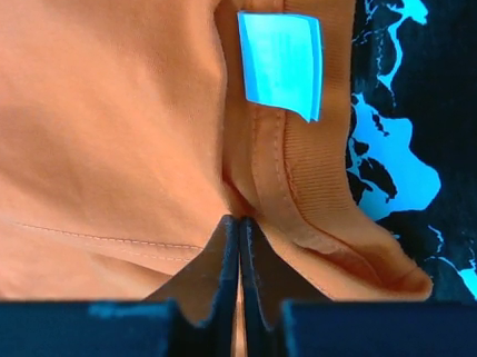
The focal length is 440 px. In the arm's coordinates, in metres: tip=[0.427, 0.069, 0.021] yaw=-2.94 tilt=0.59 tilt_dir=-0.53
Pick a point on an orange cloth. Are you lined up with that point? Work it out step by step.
Orange cloth: at (75, 136)
Going straight down, the gripper lands at: (252, 208)
Gap right in the picture ≈ -0.067 m
Gap up in the picture ≈ 0.022 m
Picture right, in the arm's axes = (cos(yaw), sin(yaw)) = (cos(-2.94), sin(-2.94)) = (-0.980, -0.200)
Picture up, in the arm's axes = (-sin(yaw), cos(yaw)) = (0.200, -0.980)
Move = gap right × picture right + gap up × picture up = -0.067 × (-0.980, -0.200) + 0.022 × (0.200, -0.980) = (0.070, -0.008) m
Goal = tip + move = (0.427, 0.069) + (0.070, -0.008) = (0.497, 0.061) m
Distance to move = √(0.070² + (-0.008)²) = 0.070 m
Lined up (within 0.02 m)? 0.070 ≥ 0.02, so no
